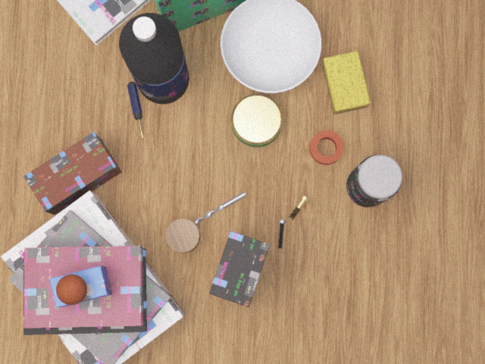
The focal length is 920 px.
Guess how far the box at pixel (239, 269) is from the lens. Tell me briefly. That's 1.35m.
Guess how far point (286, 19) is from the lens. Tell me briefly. That's 1.55m.
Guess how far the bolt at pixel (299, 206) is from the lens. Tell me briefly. That's 1.51m.
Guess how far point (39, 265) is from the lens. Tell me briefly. That's 1.36m.
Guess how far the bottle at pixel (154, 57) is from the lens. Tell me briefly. That's 1.29m.
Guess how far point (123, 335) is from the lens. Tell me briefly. That's 1.40m.
